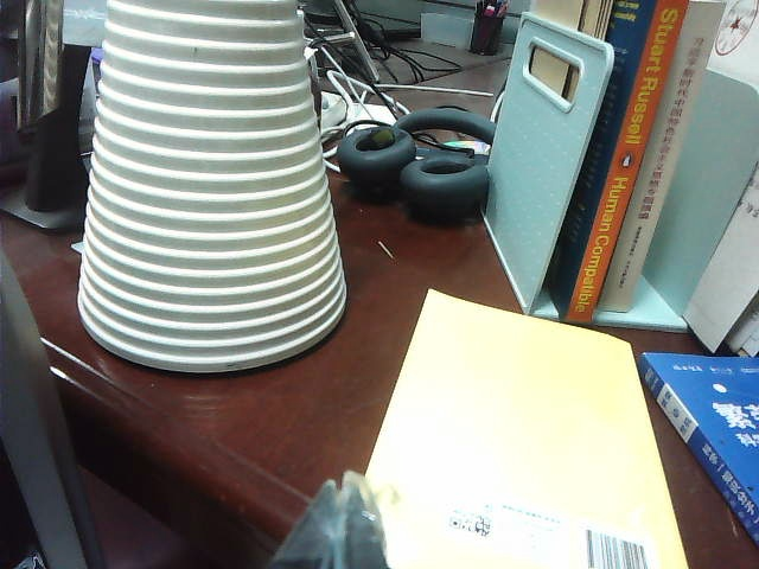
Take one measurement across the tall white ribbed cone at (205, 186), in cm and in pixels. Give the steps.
True size ≈ 12.6 cm
Endpoints: (89, 186), (327, 186)
Size in the image = 327 - 89 = 238 px
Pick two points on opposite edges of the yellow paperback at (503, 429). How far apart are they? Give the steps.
True size ≈ 14.5 cm
Endpoints: (381, 429), (652, 429)
Size in the image = 652 - 381 = 271 px
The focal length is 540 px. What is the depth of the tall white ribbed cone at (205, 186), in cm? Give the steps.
Depth = focal length × true size / size in the image = 540 × 12.6 / 238 = 28.6 cm
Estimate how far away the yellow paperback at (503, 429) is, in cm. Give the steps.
Depth = focal length × true size / size in the image = 540 × 14.5 / 271 = 28.9 cm
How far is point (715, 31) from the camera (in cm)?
30.5
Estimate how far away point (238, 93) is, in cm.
26.2
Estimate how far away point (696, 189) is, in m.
0.389
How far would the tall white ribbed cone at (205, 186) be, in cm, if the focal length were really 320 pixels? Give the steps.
Depth = focal length × true size / size in the image = 320 × 12.6 / 238 = 16.9 cm
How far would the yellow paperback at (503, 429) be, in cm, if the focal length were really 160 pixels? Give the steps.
Depth = focal length × true size / size in the image = 160 × 14.5 / 271 = 8.6 cm
